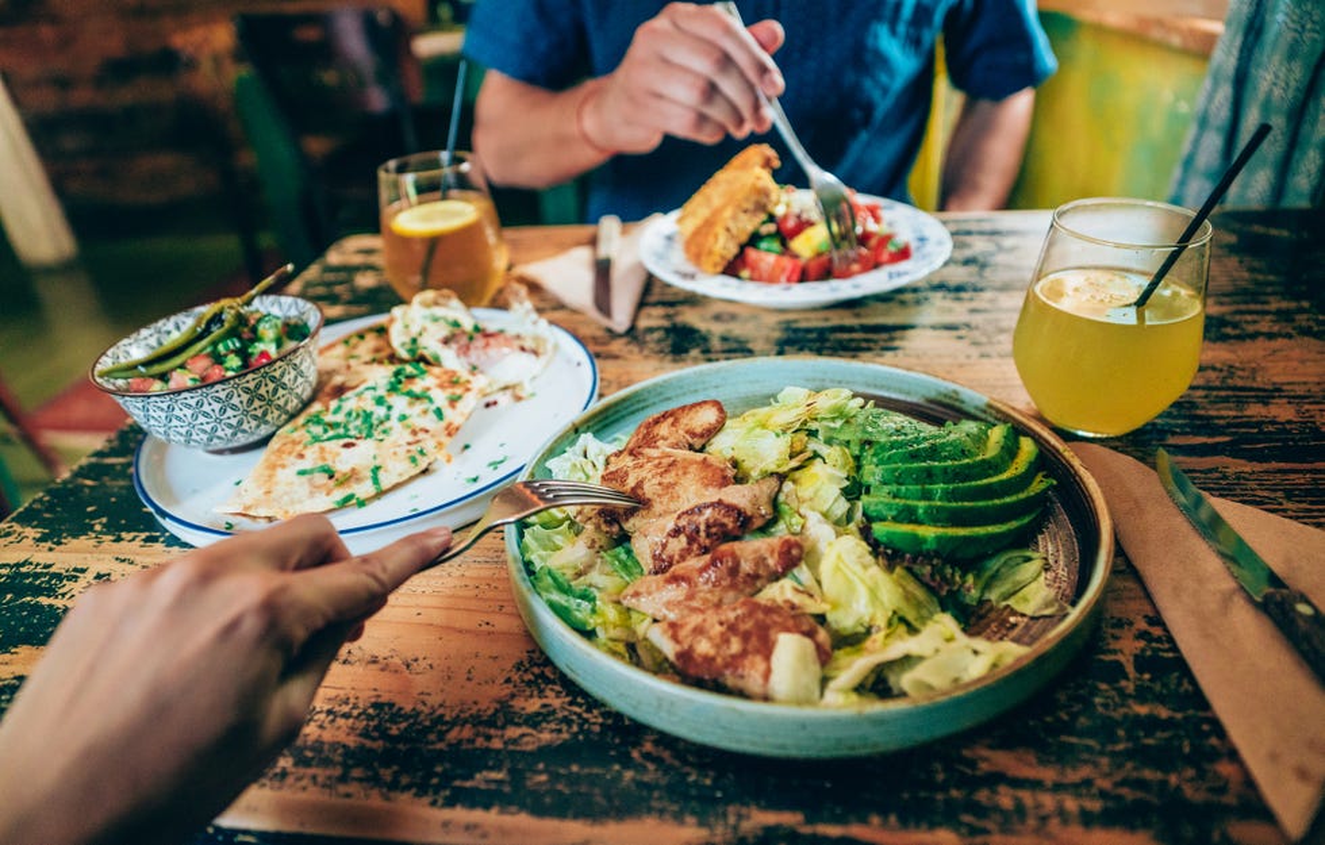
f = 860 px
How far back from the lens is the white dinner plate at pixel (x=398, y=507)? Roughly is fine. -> 43 cm, roughly.
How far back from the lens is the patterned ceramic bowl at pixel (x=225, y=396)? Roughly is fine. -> 45 cm, roughly.
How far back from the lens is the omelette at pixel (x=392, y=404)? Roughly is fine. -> 50 cm, roughly.
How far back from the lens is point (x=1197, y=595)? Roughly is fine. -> 35 cm, roughly.
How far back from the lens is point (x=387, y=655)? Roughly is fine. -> 36 cm, roughly.
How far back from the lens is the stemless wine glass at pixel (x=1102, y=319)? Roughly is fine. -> 42 cm, roughly.
